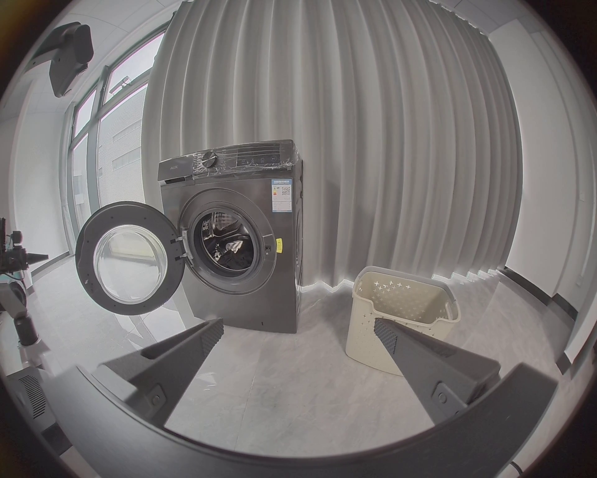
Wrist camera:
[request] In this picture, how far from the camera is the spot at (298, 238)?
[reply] 672 mm
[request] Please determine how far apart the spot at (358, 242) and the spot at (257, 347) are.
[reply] 847 mm
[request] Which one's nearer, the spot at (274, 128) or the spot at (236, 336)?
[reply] The spot at (236, 336)
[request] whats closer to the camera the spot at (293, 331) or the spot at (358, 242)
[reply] The spot at (293, 331)
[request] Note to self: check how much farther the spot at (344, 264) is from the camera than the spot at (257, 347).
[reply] 433 mm
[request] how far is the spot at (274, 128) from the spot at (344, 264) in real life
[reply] 972 mm
